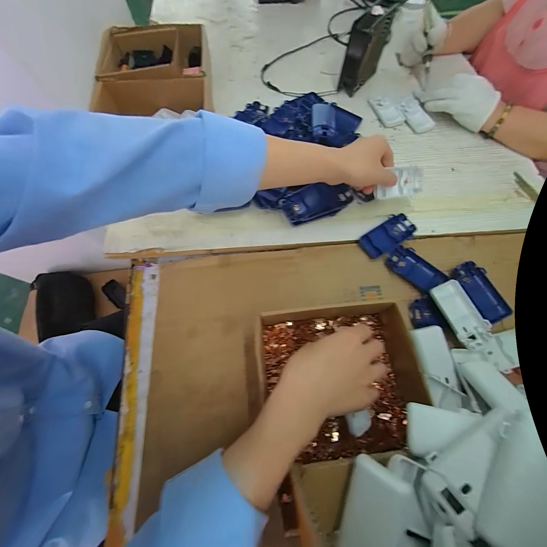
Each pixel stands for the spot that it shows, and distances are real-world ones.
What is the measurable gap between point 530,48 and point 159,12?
0.92m

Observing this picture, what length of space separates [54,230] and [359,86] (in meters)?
0.65

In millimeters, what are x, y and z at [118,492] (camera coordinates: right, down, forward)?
(-191, 271, 296)

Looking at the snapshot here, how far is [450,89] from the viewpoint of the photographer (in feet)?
1.52

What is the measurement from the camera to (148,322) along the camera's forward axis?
14.94 inches

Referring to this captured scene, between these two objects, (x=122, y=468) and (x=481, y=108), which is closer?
(x=122, y=468)

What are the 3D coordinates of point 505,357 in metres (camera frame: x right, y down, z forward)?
(0.318, 0.115, 0.328)

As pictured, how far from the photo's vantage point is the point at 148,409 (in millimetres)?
332

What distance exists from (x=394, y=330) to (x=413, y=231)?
0.619 ft

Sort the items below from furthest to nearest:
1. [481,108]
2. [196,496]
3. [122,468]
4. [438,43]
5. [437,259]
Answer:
1. [438,43]
2. [481,108]
3. [437,259]
4. [122,468]
5. [196,496]

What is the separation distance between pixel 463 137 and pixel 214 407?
686 millimetres

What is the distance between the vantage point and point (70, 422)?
15.02 inches

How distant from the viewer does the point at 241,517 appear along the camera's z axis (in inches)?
7.42

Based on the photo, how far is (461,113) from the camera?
0.47 metres

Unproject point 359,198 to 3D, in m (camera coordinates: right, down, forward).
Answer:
(0.157, -0.136, 0.437)

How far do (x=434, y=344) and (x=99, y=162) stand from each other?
0.43 meters

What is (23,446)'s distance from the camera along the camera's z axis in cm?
31.5

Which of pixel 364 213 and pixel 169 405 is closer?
pixel 169 405

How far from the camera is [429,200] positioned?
440 mm

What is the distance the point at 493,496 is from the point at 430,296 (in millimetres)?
237

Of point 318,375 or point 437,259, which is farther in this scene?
point 437,259

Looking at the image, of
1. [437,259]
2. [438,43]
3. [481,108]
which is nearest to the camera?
[437,259]

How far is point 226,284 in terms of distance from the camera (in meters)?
0.40
